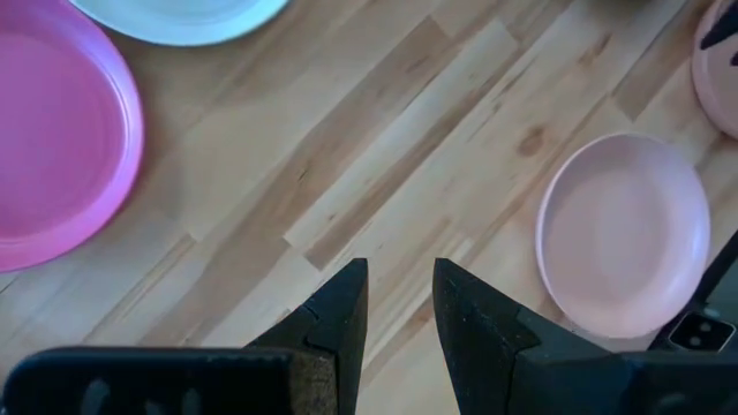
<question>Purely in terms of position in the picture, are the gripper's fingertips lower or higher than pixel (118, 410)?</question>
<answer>higher</answer>
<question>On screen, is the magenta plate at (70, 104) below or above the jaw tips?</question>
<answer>above</answer>
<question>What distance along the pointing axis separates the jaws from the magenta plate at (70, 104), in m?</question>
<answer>0.182</answer>
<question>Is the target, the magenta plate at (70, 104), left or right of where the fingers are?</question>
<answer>left</answer>
